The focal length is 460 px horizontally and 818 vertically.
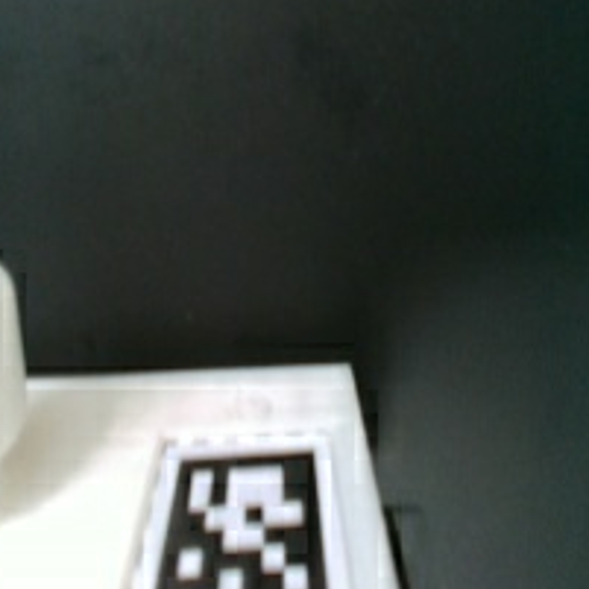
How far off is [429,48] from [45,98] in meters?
0.073

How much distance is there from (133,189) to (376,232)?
0.160ft

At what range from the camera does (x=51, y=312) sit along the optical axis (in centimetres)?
9.4

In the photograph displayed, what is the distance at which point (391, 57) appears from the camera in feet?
0.290

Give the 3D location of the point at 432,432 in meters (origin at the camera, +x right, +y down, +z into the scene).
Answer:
(0.030, 0.017, 0.102)

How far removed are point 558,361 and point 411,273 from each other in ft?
0.113

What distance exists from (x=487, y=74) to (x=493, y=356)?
3.3 centimetres

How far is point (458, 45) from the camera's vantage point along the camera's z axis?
8.9 centimetres

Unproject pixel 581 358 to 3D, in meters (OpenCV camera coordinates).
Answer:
(0.062, 0.008, 0.101)

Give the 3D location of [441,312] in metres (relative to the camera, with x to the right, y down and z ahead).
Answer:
(0.031, 0.002, 0.098)

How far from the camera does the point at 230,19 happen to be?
0.086 m

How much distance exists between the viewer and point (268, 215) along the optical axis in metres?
0.093

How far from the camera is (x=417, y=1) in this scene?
0.087 m

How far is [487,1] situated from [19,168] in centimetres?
9.1

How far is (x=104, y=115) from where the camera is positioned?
8.8cm

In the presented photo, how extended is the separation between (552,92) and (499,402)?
37 mm

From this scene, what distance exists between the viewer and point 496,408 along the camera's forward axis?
102 millimetres

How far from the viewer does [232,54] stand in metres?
0.087
